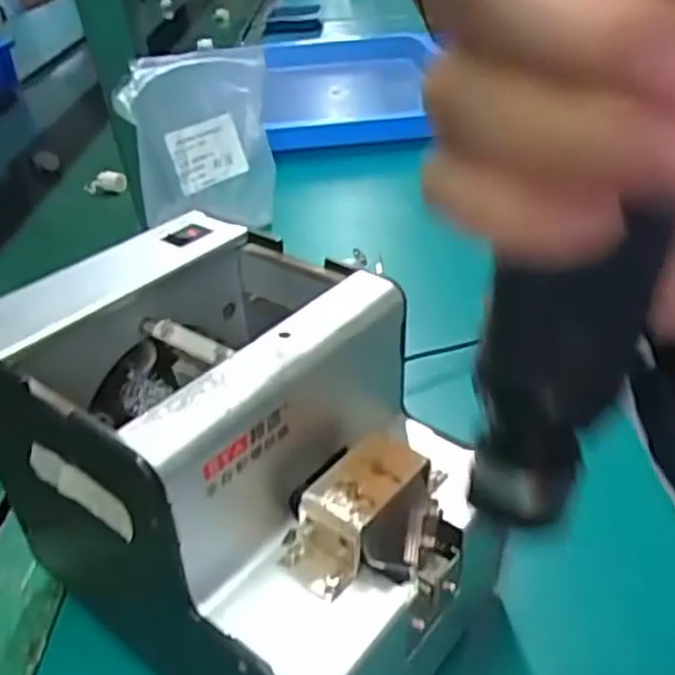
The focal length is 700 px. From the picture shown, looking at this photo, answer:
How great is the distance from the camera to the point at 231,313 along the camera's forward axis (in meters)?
0.330

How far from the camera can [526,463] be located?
0.498ft

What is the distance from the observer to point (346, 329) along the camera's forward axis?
10.00 inches

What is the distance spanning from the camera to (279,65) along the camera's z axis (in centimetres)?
114.5

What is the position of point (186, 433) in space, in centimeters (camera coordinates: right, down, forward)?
(-4.5, 2.9, 21.0)

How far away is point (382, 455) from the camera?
0.839 feet

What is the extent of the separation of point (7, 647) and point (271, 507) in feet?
0.514

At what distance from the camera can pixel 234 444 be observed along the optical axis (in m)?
0.222

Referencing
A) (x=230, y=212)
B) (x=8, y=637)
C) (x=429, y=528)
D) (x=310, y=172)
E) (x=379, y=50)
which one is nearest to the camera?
(x=429, y=528)

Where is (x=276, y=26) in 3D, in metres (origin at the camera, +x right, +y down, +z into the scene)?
(-0.126, -0.647, 1.461)

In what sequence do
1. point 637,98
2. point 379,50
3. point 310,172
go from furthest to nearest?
1. point 379,50
2. point 310,172
3. point 637,98

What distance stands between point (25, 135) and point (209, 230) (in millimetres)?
1190

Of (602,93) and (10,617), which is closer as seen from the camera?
(602,93)

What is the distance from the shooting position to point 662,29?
0.103 metres

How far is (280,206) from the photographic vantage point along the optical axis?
71.2 cm

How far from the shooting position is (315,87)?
3.618 feet

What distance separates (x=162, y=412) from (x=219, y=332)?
11.7 centimetres

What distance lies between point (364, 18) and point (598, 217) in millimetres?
1470

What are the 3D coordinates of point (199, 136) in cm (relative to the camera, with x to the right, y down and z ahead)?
(-11.5, -16.8, 58.7)

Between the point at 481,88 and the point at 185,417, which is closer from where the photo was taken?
the point at 481,88

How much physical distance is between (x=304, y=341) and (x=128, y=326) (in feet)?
0.273

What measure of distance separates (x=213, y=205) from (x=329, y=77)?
0.559m

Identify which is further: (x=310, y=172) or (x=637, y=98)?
(x=310, y=172)
